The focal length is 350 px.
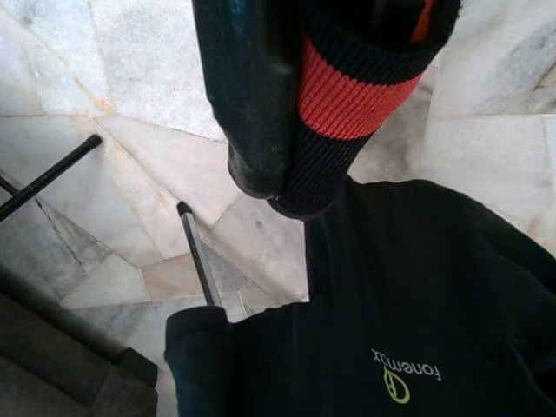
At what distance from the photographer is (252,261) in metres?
0.849

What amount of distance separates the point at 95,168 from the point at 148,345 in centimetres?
55.3

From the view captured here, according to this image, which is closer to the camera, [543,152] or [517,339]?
[517,339]

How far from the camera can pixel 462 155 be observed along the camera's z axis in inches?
27.25

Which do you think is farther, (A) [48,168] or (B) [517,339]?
(A) [48,168]

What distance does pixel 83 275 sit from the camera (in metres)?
0.901

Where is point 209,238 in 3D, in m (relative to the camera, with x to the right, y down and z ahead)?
(-0.159, 0.053, 0.823)

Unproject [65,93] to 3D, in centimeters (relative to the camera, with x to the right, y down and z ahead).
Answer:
(-41.6, -24.3, 67.9)

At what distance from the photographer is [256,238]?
815mm

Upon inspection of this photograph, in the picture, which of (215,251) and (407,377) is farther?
(215,251)

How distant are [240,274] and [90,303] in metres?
0.435

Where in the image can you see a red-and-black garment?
(347, 82)

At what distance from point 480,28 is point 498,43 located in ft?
0.138

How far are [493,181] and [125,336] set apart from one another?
3.374ft

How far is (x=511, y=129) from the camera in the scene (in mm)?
663

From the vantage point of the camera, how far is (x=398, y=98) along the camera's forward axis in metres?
0.068

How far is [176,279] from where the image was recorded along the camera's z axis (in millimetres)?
894

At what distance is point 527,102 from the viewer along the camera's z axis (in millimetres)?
637
